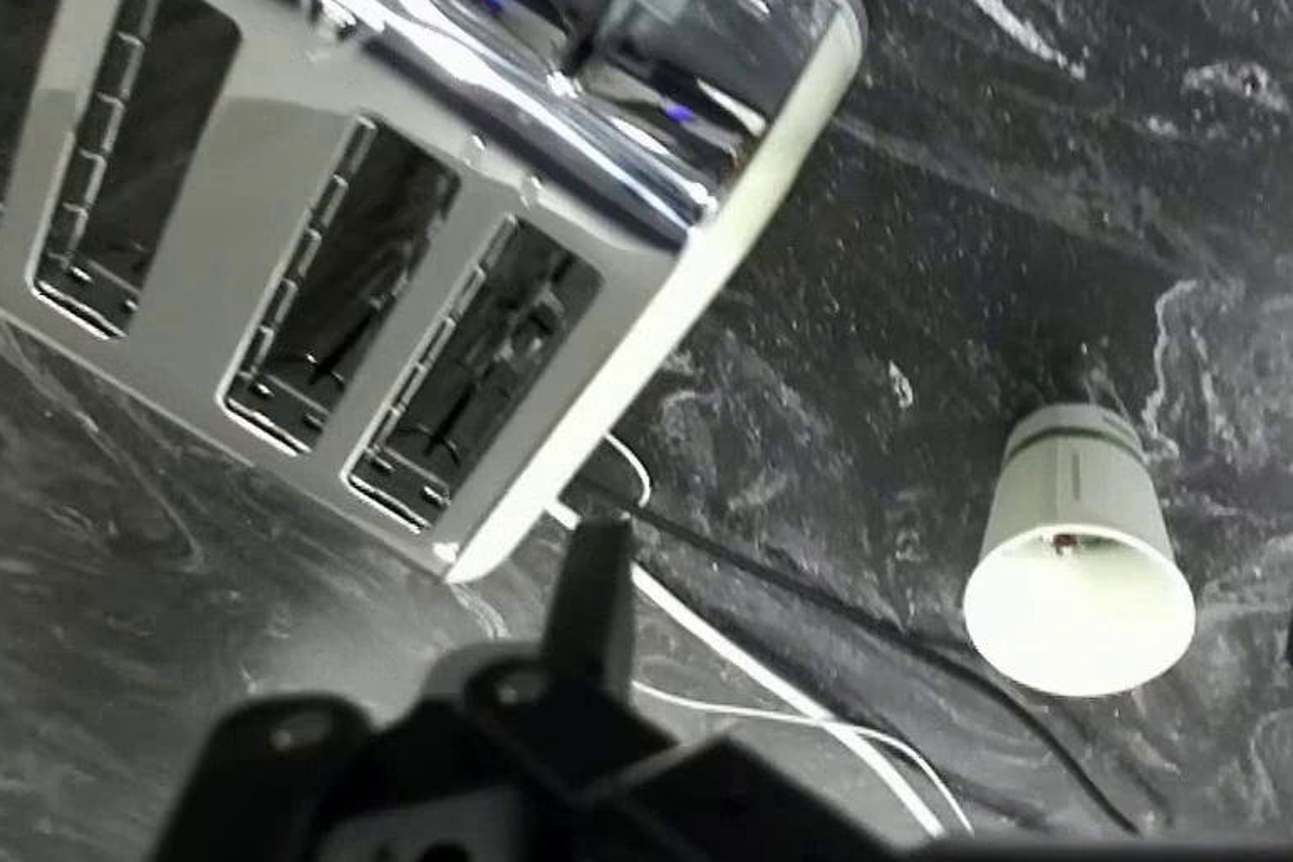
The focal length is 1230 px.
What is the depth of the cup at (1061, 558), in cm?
52.1
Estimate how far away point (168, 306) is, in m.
0.408
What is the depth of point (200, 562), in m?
0.747
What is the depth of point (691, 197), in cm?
36.2
